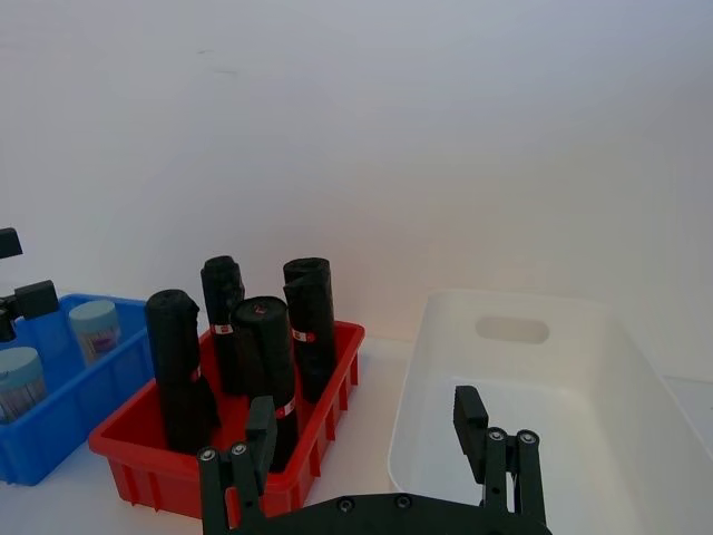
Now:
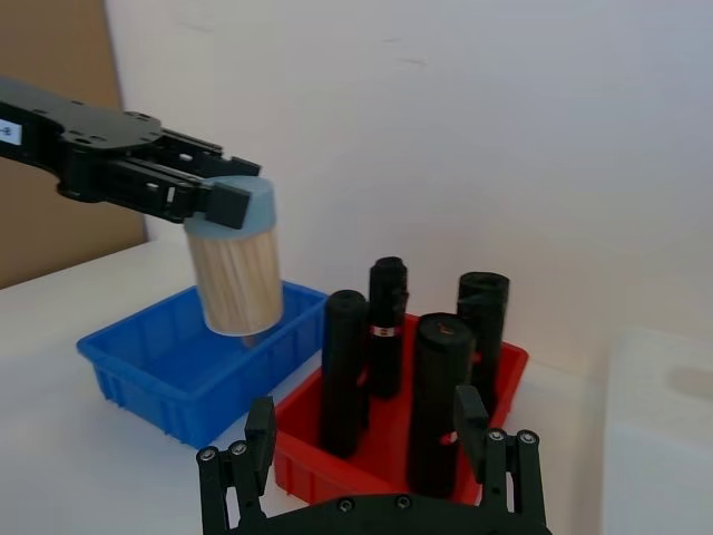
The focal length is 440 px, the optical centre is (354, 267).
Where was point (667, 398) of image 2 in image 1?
[479, 345]
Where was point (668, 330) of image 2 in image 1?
[477, 289]
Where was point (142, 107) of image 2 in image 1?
out of view
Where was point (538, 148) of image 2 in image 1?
[349, 143]
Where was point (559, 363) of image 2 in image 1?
[402, 335]
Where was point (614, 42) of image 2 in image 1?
[391, 48]
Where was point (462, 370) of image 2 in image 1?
[279, 344]
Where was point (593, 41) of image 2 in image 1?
[375, 48]
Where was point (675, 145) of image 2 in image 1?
[452, 132]
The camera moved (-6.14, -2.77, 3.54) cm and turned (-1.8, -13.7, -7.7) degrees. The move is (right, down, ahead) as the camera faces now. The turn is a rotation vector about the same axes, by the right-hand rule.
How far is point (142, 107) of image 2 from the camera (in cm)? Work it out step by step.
In image 1: out of view, so can't triangulate
Depth by eye: about 80.1 cm
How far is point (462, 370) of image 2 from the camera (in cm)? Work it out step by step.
In image 1: (279, 344)
Lens distortion: small
With the camera's turn undone = (279, 344) rotated by (1.8, 13.7, 7.7) degrees = (376, 325)
Disparity in x = 376 - 462 = -86 px
Pixels from centre = 376 - 354 = 22 px
Depth = (focal length * move right - pixels from centre * move ahead) / disparity = (440 * (-6.14) - 22 * 3.54) / (-86) = (-2701.6 - 77.88) / (-86) = -2779.48 / (-86) = 32.3 cm
